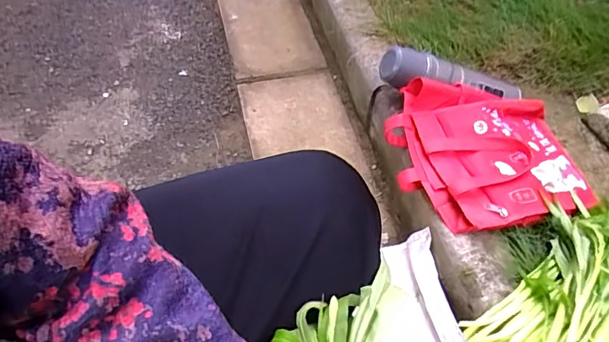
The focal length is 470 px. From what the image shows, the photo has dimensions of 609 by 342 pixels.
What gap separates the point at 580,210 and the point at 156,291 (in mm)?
732

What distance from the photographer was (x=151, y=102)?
1.096 metres

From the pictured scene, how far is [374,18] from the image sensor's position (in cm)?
104.9

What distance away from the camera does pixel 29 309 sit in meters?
0.216

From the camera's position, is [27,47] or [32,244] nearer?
[32,244]

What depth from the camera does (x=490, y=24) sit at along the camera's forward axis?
109.1 cm

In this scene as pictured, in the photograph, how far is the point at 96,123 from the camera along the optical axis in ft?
3.499

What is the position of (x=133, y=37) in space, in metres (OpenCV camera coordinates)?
(-0.471, -0.369, 1.267)

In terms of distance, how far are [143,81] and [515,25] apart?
876 millimetres

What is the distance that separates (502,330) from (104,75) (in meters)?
1.037

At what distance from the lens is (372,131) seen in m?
0.978

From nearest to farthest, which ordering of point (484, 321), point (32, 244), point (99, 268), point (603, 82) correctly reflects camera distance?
point (32, 244), point (99, 268), point (484, 321), point (603, 82)

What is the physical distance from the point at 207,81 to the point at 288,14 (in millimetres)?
350

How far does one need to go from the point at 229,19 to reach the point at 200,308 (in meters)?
1.124

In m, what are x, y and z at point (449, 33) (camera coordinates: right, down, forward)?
(0.319, -0.304, 1.071)

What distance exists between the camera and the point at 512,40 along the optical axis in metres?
1.062

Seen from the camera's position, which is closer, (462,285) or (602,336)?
(602,336)

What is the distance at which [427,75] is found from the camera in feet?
2.836

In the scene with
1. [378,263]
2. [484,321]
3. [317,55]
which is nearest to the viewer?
[378,263]

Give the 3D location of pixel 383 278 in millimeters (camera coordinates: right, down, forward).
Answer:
(71, 98, 431)

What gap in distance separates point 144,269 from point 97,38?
1.242 metres

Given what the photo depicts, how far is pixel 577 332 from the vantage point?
1.909ft

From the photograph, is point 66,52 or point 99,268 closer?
point 99,268
